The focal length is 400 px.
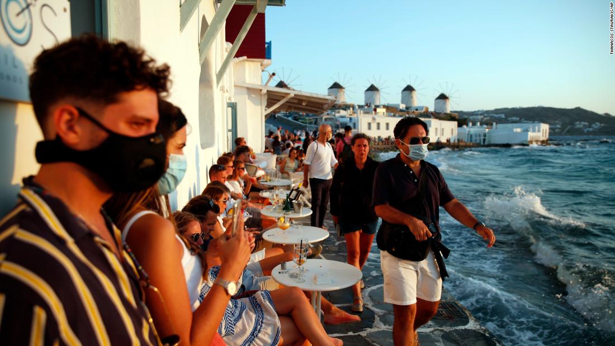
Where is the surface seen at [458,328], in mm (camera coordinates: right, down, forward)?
(1565, 1614, 4191)

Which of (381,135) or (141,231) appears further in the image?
(381,135)

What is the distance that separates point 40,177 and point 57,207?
112mm

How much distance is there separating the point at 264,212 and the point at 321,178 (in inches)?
68.3

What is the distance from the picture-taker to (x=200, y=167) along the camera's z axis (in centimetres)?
622

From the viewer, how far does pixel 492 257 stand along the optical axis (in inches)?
356

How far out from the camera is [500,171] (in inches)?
1569

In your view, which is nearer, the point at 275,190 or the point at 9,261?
the point at 9,261

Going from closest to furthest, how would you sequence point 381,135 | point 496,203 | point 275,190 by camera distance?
point 275,190
point 496,203
point 381,135

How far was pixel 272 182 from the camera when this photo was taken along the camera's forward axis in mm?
8859

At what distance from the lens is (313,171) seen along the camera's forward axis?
282 inches

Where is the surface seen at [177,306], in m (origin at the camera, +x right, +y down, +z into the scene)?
(-0.42, 0.43, 1.30)

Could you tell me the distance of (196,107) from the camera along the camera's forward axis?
5695mm

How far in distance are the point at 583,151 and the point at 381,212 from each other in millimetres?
78698

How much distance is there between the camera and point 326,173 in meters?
7.14

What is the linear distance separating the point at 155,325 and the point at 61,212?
0.51 meters

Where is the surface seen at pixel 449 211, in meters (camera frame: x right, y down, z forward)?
(1.29, 0.34, 3.65)

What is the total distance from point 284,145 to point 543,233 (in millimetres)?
10761

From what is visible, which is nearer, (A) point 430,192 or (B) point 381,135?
(A) point 430,192

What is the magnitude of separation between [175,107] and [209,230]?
2.13 metres

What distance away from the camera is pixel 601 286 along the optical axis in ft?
24.0

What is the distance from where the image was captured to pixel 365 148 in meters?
4.95

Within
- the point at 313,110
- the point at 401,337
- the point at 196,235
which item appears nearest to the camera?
the point at 196,235
